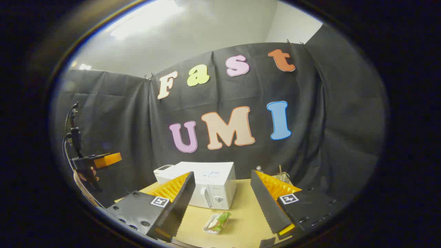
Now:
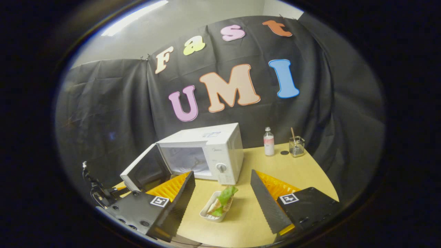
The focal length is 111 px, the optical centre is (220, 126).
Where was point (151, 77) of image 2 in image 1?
[153, 100]
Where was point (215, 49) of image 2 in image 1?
[218, 84]
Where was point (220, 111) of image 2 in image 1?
[217, 149]
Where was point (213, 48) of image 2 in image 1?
[216, 83]
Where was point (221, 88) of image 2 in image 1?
[220, 128]
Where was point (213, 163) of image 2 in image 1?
[212, 196]
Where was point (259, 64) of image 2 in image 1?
[258, 106]
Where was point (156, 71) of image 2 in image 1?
[158, 97]
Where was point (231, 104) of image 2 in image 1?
[228, 144]
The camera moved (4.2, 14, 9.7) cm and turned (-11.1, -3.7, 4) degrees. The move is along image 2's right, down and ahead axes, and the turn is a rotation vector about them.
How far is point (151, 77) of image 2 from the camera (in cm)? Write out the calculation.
Match in image 1: (153, 100)
Lens distortion: too large to triangulate
Depth by eye ~ 88.5 cm
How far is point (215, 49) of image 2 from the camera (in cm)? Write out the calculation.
Match in image 1: (218, 84)
Lens distortion: too large to triangulate
Depth by eye ~ 62.7 cm
